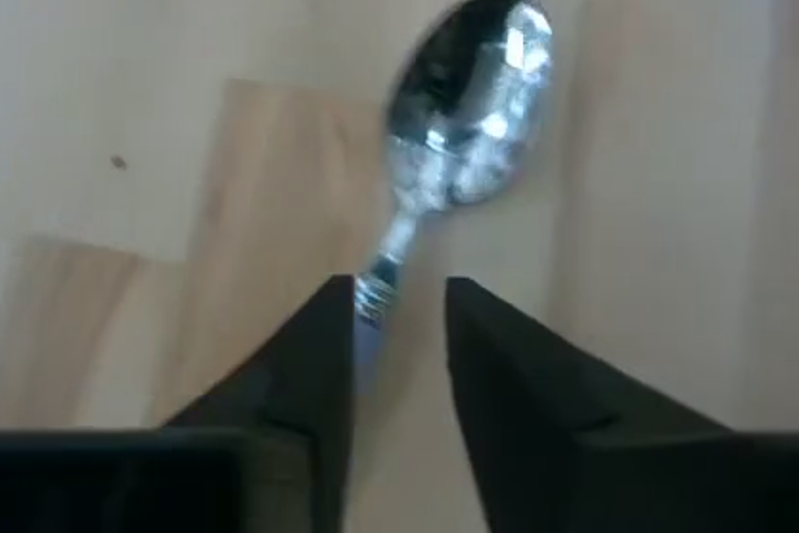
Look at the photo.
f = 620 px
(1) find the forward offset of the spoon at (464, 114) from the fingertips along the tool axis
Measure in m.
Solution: 0.035
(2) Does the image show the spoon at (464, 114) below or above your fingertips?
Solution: above
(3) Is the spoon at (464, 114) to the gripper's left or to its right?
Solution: right
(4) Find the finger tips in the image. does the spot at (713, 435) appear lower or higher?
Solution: lower
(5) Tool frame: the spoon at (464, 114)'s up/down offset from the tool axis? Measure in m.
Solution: up by 0.026
